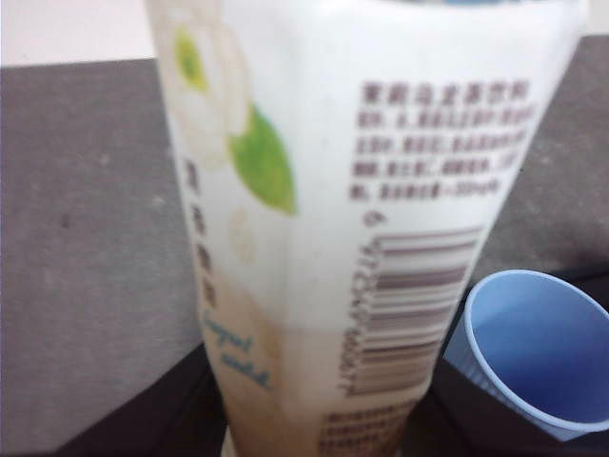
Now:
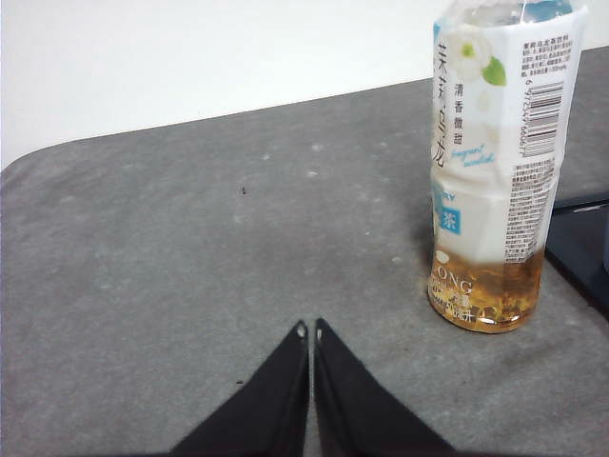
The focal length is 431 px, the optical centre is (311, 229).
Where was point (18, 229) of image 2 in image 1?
out of view
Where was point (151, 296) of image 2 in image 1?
out of view
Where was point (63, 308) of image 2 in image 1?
out of view
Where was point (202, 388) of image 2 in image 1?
out of view
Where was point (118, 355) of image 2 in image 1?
out of view
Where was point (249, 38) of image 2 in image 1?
out of view
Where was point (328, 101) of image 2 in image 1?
hidden
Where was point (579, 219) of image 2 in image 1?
hidden
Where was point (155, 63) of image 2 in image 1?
out of view
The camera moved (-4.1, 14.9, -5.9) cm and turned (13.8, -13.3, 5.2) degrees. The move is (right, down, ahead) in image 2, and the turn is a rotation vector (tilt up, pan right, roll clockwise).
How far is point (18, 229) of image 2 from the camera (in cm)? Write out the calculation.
Same point in image 1: out of view, so can't triangulate
Depth ≈ 45.0 cm
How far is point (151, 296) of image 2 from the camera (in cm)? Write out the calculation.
Same point in image 1: out of view, so can't triangulate
Depth ≈ 33.2 cm
